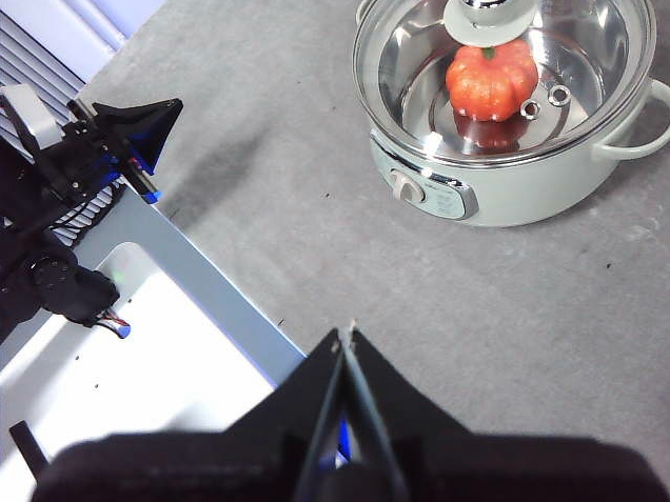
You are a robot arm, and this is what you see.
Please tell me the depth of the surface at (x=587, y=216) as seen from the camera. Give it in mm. 460
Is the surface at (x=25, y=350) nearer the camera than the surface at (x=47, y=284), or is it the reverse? surface at (x=47, y=284)
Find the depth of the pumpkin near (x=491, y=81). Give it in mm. 426
